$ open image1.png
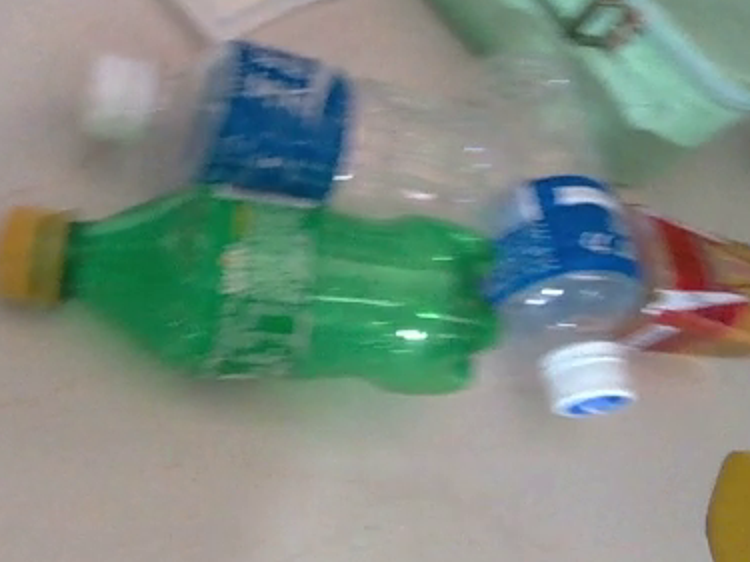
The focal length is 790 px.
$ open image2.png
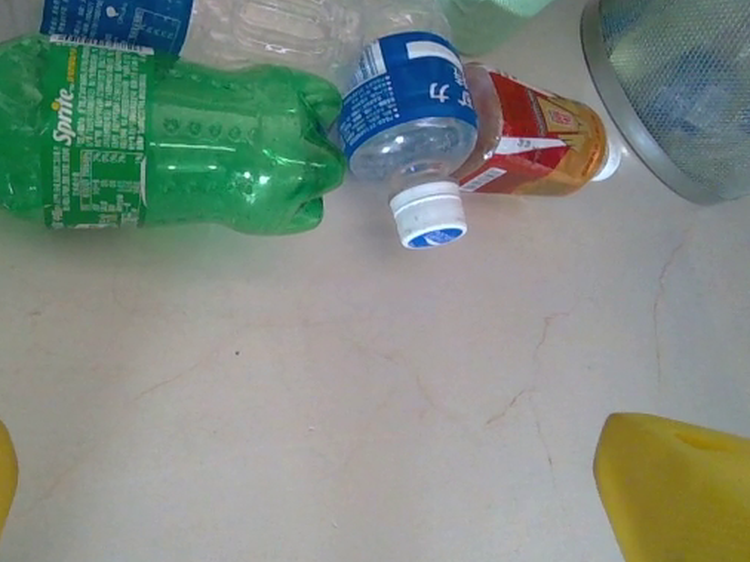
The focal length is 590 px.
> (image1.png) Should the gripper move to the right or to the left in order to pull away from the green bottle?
right
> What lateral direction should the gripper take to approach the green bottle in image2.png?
left
